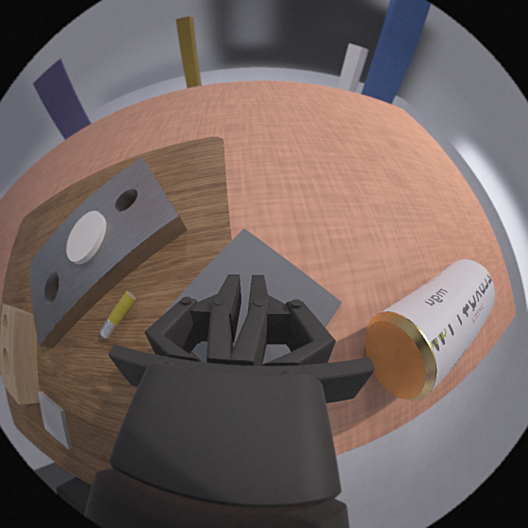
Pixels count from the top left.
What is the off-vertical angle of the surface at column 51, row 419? Around 90°
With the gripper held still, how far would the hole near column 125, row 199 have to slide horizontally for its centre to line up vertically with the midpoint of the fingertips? Around 13.9 cm
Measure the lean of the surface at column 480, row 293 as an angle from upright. Around 81°
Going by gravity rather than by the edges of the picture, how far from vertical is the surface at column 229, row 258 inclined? Around 90°
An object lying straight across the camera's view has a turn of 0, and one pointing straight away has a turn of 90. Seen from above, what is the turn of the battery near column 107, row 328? Around 54°
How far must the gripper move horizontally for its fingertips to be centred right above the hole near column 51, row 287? Around 19.6 cm
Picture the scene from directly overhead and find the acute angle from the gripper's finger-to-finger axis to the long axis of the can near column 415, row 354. Around 19°
